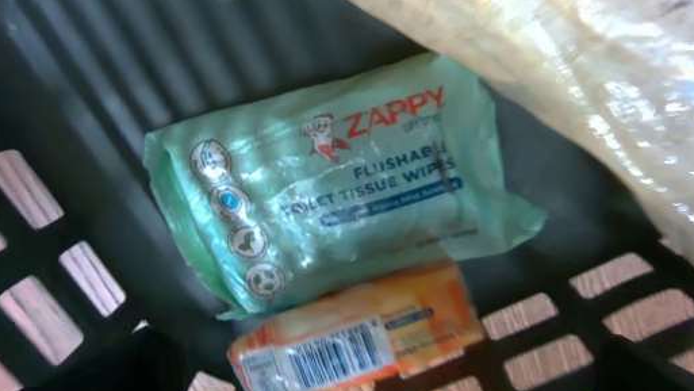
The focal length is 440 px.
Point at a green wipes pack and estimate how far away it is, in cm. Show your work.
Location: (326, 186)
Opposite edges: (172, 232), (497, 144)
Span in the image = √((497 - 172)² + (232 - 144)²) = 337 px
Physical span ≈ 12.0 cm
Distance from the camera = focal length × physical span / span in the image = 440 × 12.0 / 337 = 15.7 cm
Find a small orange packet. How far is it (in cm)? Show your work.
Location: (380, 330)
Opposite edges: (238, 378), (468, 301)
Span in the image = √((468 - 238)² + (378 - 301)²) = 243 px
Physical span ≈ 7.4 cm
Distance from the camera = focal length × physical span / span in the image = 440 × 7.4 / 243 = 13.4 cm
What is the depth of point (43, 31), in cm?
14.5
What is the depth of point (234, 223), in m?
0.152
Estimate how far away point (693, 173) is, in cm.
13.0
